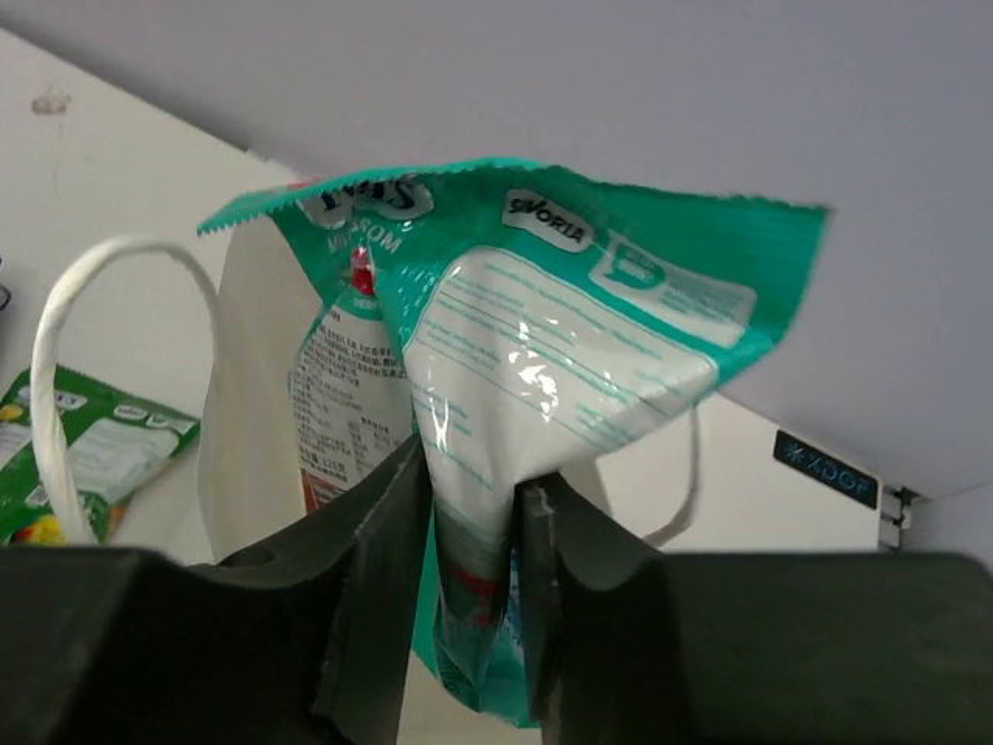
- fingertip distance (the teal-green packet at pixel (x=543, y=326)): 4.4 centimeters
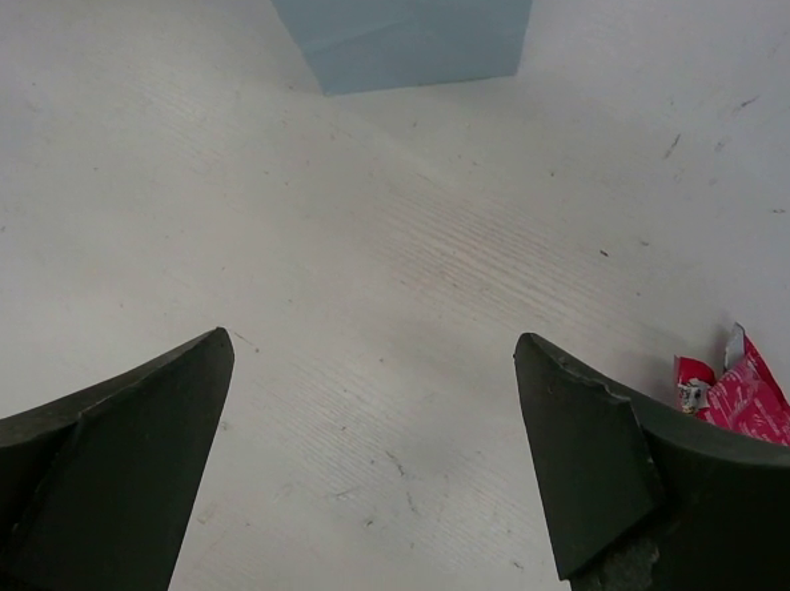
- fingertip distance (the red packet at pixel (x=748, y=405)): 20.0 centimeters
